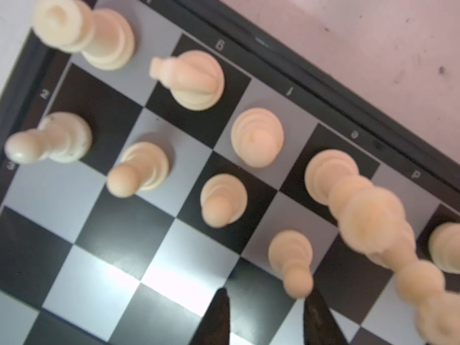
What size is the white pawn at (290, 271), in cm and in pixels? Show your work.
Actual span ≈ 2.2 cm
Edge pixels: (290, 229), (290, 296)
Span in the image = 296 - 229 = 67 px
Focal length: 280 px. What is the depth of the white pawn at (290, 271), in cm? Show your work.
Distance from the camera = focal length · actual span / span in the image = 280 · 2.2 / 67 = 9.2 cm
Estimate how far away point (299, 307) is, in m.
0.11
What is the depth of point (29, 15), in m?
0.11
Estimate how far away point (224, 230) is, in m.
0.10
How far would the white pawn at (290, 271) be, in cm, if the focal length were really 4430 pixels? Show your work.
Distance from the camera = focal length · actual span / span in the image = 4430 · 2.2 / 67 = 145.5 cm
